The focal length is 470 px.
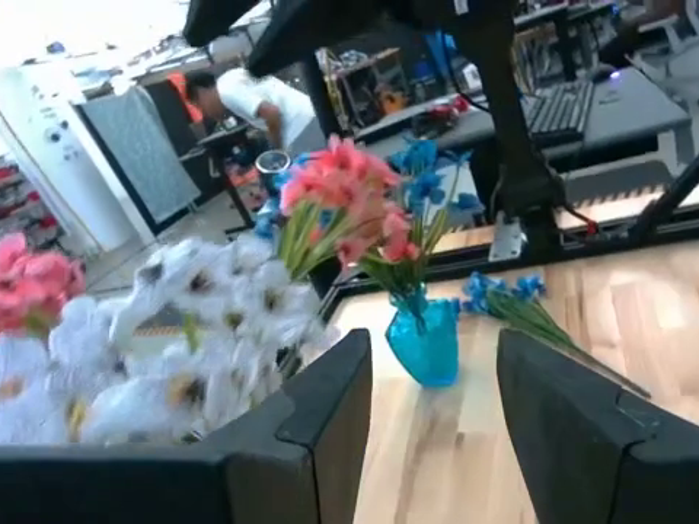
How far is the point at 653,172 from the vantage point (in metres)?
0.894

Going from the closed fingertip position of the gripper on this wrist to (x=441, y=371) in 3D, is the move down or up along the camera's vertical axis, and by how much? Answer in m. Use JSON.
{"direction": "down", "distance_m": 0.112}

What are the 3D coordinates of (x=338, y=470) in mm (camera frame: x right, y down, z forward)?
(-1, 32, 72)

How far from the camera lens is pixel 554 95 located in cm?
121.0

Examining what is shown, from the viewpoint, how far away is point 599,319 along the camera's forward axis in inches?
21.76

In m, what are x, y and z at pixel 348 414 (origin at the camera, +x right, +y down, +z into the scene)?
(0.000, 0.025, 0.077)

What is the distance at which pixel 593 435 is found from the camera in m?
0.061

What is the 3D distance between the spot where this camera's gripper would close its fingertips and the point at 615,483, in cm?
5.4

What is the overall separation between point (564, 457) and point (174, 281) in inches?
6.12

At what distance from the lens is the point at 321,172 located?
34.1 centimetres

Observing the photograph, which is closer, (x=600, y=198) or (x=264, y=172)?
(x=600, y=198)

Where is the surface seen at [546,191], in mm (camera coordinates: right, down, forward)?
(280, -100, 644)

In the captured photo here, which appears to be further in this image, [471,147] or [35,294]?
[471,147]

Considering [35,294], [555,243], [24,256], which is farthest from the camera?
[555,243]

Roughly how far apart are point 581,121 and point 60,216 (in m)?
5.766

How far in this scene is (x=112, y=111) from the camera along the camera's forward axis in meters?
5.322

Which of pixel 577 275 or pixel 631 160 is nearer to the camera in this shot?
pixel 577 275

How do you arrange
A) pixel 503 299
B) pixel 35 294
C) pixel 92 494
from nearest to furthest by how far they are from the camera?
pixel 92 494 → pixel 35 294 → pixel 503 299

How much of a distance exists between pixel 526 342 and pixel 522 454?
0.071 ft

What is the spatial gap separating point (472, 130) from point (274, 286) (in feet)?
2.989

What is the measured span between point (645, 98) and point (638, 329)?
766 millimetres

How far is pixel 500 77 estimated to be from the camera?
1.823ft

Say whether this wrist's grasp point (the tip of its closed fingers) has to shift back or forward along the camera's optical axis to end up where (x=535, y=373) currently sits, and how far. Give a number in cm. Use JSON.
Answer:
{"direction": "back", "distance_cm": 2.9}

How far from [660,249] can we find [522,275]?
0.636 feet

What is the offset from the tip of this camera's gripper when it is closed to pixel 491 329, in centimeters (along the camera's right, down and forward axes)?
(17.2, 7.1, 51.3)

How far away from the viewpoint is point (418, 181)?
0.420m

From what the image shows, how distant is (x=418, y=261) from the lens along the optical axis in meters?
0.505
